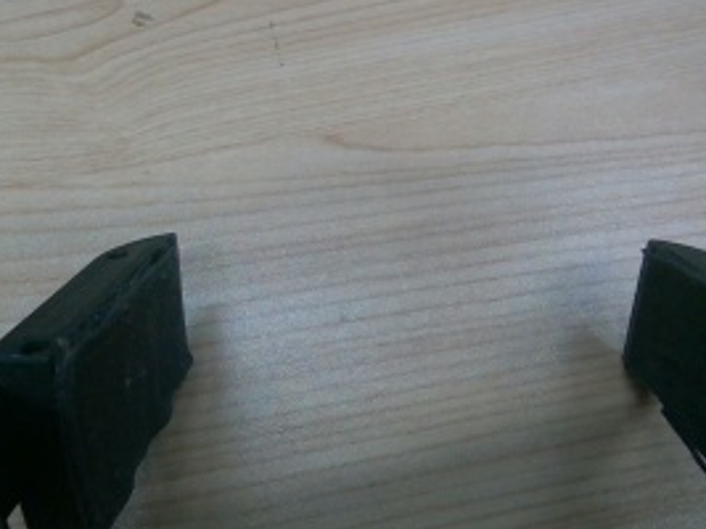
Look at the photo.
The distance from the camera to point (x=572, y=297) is 12.3 cm.
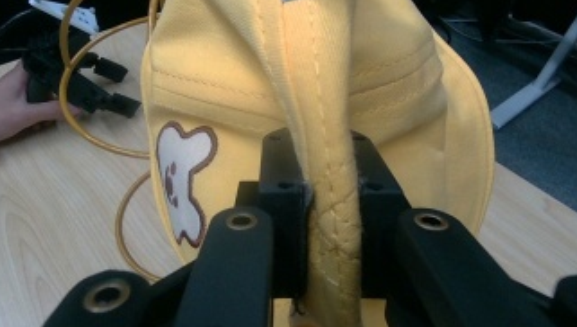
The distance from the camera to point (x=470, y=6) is 194.6 cm.
